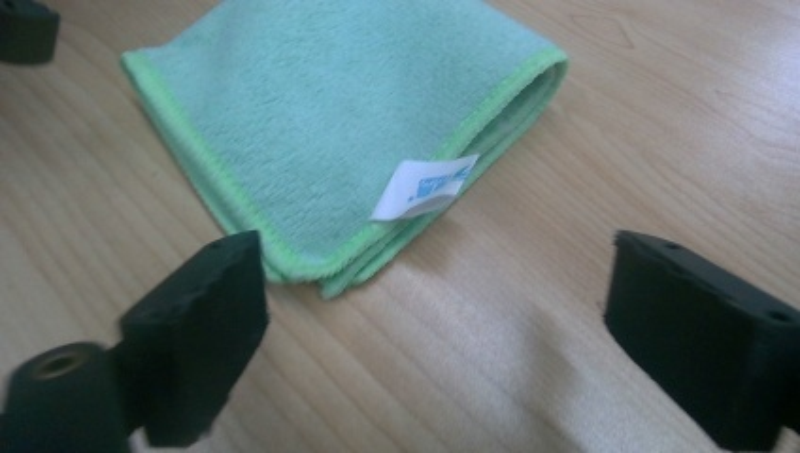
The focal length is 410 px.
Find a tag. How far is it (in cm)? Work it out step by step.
Pixel: (425, 184)
Endpoints: (422, 163), (426, 212)
Span in the image = sqrt((426 - 422)**2 + (212 - 163)**2) = 49 px
Actual span ~ 1.6 cm
Depth = focal length * actual span / span in the image = 410 * 1.6 / 49 = 13.4 cm
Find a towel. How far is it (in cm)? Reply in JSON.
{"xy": [304, 91], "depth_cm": 14.5}
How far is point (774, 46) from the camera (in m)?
0.17
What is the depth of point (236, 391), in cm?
12.0
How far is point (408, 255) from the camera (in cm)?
13.8
